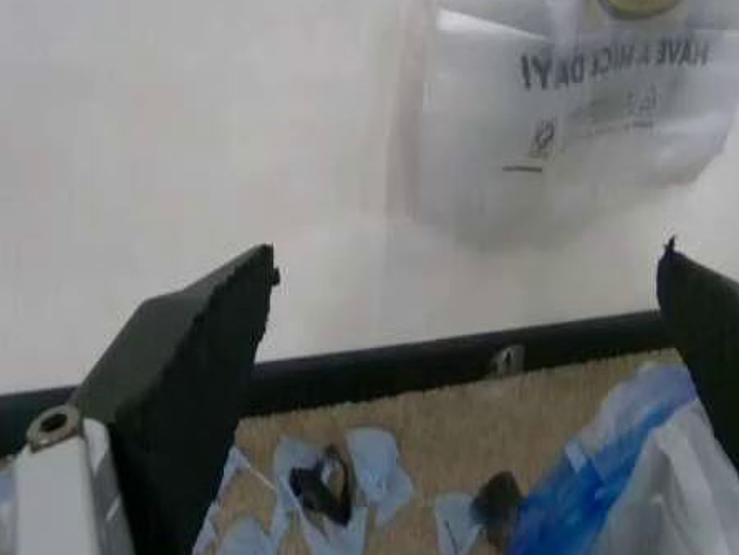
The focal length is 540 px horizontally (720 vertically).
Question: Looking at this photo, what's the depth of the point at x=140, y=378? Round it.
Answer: 3 inches

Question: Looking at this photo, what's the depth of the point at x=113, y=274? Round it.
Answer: 15 inches

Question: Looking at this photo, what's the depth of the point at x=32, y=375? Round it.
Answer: 17 inches

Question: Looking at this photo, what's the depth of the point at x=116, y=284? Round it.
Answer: 16 inches

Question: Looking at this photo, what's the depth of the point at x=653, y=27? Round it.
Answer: 14 inches

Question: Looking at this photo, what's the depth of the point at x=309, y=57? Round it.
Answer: 13 inches

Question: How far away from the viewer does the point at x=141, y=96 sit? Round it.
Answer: 13 inches

